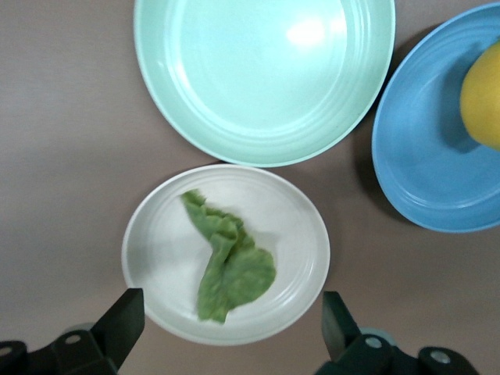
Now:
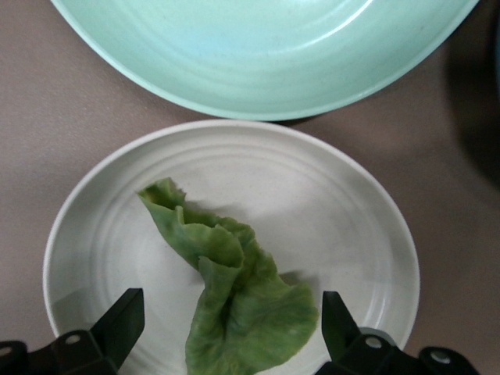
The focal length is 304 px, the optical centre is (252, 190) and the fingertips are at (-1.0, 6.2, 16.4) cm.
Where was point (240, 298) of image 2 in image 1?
[233, 258]
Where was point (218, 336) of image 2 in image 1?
[218, 279]
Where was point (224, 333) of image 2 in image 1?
[222, 278]
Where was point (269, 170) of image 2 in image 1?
[254, 189]
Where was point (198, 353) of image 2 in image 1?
[207, 288]
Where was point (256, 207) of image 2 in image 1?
[246, 208]
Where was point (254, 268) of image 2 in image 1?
[242, 241]
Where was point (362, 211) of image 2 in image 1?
[303, 216]
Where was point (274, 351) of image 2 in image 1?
[248, 293]
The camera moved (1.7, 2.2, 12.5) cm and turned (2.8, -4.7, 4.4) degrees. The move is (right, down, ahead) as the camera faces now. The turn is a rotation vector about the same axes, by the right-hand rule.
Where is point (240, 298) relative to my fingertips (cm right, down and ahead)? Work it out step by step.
Same point in image 1: (233, 258)
Lens distortion: small
Without the rotation = (233, 258) rotated by (-2.8, 4.7, -4.4) degrees = (264, 274)
Disparity in x = 264 - 240 = 24 px
Pixels from centre = 264 - 252 = 12 px
Depth = (focal length * move right - pixels from centre * move ahead) / disparity = (304 * 1.7 - 12 * 12.5) / 24 = (516.8 - 150) / 24 = 366.8 / 24 = 15.3 cm
Right of the camera = (x - centre x) * depth / focal length = (240 - 252) * 15.3 / 304 = -0.6 cm
Down from the camera = (y - centre y) * depth / focal length = (298 - 190) * 15.3 / 304 = 5.4 cm
From the fingertips = (right, down, depth) - fingertips = (-0.6, 5.4, 15.3) - (-1.0, 6.2, 16.4) = (0.4, -0.8, -1.1) cm
Between the fingers? yes
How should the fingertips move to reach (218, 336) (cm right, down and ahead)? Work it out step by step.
Same point in image 1: (218, 279)
Lens distortion: small
Without the rotation = (218, 279) rotated by (-2.8, 4.7, -4.4) degrees = (250, 296)
Disparity in y = 296 - 336 = -40 px
Pixels from centre = 296 - 190 = 106 px
Depth = (focal length * move down - pixels from centre * move ahead) / disparity = (304 * 2.2 - 106 * 12.5) / (-40) = (668.8 - 1325) / (-40) = -656.2 / (-40) = 16.4 cm
Right of the camera = (x - centre x) * depth / focal length = (218 - 252) * 16.4 / 304 = -1.8 cm
Down from the camera = (y - centre y) * depth / focal length = (336 - 190) * 16.4 / 304 = 7.9 cm
From the fingertips = (right, down, depth) - fingertips = (-1.8, 7.9, 16.4) - (-1.0, 6.2, 16.4) = (-0.8, 1.7, 0.0) cm
Between the fingers? maybe
